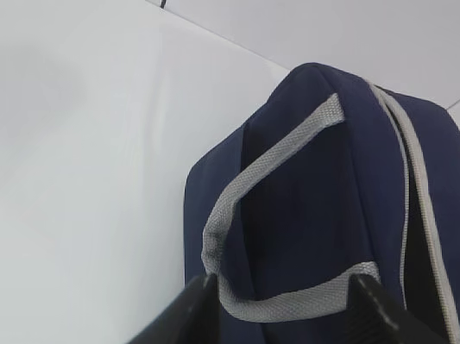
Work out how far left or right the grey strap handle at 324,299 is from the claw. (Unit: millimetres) 22 millimetres right
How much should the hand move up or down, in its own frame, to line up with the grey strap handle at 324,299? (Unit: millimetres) 53 millimetres down
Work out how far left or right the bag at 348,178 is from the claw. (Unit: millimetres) 35 millimetres right
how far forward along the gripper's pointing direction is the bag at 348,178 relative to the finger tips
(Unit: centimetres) Roughly 12 centimetres
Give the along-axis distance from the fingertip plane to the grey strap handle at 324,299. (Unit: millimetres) Roughly 84 millimetres
